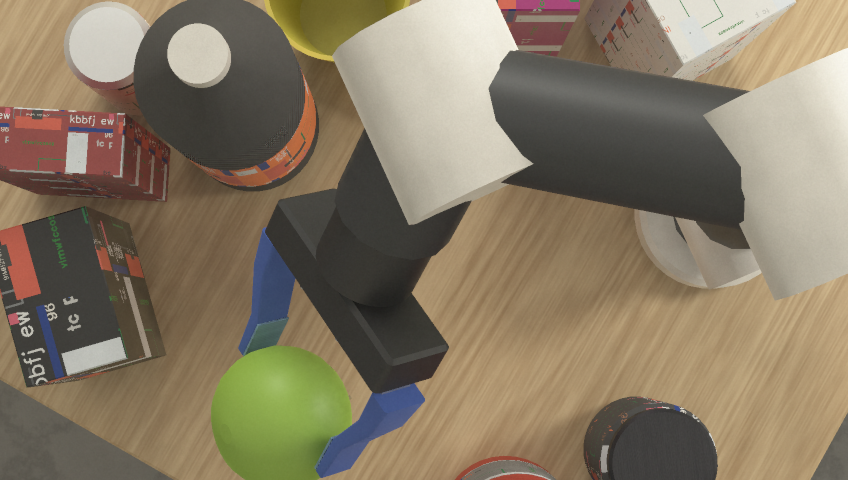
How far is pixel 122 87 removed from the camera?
108.1 centimetres

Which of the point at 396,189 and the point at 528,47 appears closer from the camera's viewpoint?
the point at 396,189

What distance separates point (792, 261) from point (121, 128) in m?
0.435

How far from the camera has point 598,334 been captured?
120.4 cm

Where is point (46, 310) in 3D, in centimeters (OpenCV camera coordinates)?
(-21.6, 4.0, 104.0)

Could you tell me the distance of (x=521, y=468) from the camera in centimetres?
108.8

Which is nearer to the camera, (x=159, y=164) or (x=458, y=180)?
(x=458, y=180)

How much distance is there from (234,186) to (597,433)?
0.282 meters

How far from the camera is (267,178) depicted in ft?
3.737

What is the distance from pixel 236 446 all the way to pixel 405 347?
0.408 ft

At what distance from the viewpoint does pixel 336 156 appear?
1210mm

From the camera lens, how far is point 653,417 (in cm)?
106.5

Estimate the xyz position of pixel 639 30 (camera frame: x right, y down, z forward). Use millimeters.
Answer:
(126, -123, 1065)

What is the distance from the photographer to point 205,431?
1200 millimetres

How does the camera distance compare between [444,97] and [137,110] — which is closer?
[444,97]

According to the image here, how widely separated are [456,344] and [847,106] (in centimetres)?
51.8

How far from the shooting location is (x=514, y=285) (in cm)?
120.6

